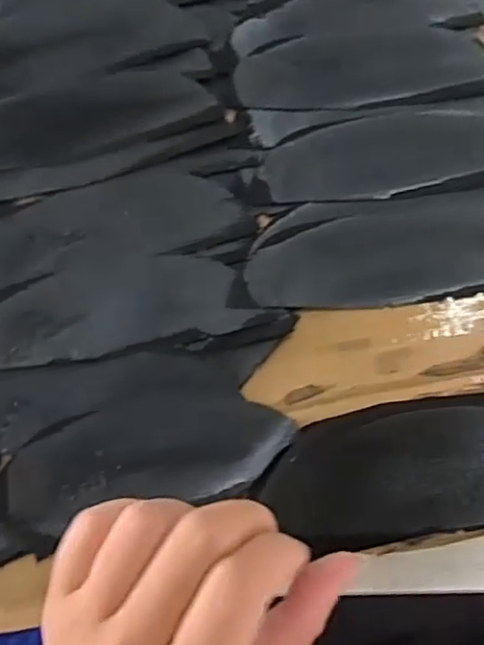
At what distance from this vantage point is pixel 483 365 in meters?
0.294

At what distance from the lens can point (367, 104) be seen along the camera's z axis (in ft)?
1.120

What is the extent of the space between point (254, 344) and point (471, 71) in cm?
18.8

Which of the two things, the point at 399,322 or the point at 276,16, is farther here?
the point at 276,16

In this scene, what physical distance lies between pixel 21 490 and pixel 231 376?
0.103 m

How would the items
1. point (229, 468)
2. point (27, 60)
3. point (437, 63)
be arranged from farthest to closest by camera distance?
point (27, 60) → point (437, 63) → point (229, 468)

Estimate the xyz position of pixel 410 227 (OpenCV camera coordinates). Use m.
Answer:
(0.086, -0.048, 0.319)

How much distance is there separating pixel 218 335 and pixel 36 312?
0.088 m

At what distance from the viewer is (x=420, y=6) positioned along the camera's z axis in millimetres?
352

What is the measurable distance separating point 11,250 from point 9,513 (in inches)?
4.93

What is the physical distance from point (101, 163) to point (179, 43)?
0.081 meters

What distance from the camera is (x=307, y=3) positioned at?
1.191 ft

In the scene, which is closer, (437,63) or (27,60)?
(437,63)

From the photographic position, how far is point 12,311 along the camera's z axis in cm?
33.6

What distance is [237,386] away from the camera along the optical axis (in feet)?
1.017

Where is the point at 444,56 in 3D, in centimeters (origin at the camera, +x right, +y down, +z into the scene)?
(11.1, -14.6, 34.1)

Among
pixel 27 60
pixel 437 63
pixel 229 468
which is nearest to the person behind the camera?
pixel 229 468

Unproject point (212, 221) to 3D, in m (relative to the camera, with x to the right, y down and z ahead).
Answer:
(-0.012, -0.051, 0.333)

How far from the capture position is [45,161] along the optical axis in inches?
14.03

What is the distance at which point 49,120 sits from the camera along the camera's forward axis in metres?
0.360

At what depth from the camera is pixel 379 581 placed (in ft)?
0.923

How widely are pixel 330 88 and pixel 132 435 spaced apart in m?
0.205
